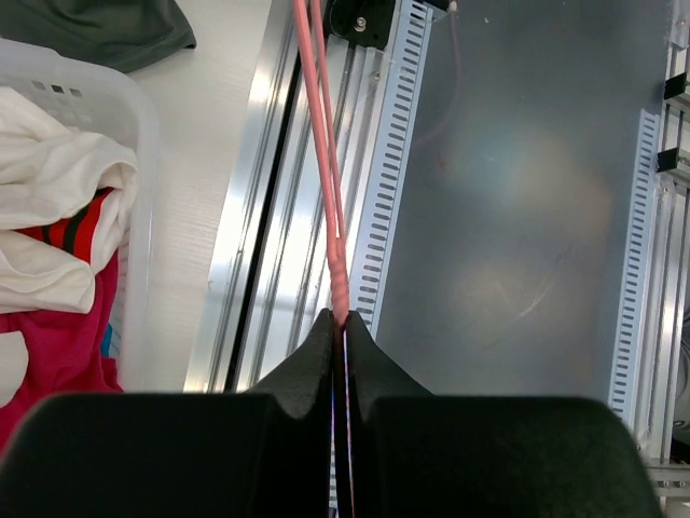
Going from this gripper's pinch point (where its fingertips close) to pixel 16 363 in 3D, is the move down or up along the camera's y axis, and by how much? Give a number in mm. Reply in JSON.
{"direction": "down", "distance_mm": 31}

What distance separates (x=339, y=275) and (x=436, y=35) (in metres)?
0.426

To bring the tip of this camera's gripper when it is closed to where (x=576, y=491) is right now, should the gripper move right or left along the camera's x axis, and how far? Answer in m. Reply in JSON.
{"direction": "right", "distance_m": 0.018}

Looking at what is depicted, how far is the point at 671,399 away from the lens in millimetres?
573

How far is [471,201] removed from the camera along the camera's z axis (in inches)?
18.76

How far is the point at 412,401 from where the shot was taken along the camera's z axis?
0.112ft

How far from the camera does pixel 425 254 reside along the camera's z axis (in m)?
0.454

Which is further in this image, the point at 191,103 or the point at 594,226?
the point at 594,226

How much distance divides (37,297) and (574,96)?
1.978 ft

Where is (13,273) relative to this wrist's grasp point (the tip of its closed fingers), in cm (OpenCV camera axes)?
(-17.6, -1.4, 7.2)

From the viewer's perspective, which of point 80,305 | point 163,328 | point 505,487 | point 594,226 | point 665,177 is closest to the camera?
point 505,487

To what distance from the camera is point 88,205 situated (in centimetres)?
26.3

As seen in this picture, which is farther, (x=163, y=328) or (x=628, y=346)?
(x=628, y=346)

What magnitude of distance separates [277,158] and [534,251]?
32.0 cm

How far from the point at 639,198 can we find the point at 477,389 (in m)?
0.357

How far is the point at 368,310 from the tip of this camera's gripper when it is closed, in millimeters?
282

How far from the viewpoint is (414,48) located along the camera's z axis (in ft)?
1.511

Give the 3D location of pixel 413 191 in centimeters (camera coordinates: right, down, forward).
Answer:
(7.2, -7.7, 45.2)

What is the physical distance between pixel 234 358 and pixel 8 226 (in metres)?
0.208

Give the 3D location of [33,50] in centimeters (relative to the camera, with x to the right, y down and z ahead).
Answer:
(-19.0, -12.9, 25.2)

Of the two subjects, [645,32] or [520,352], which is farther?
[645,32]

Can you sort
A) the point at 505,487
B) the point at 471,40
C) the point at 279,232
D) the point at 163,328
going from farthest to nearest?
the point at 471,40
the point at 279,232
the point at 163,328
the point at 505,487

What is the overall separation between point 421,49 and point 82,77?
0.342m

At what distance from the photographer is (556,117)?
52.4 cm

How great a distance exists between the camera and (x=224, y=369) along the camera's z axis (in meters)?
0.382

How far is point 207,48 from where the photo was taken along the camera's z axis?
0.390m

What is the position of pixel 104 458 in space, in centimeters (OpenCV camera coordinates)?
(-1.8, 1.5, 3.1)
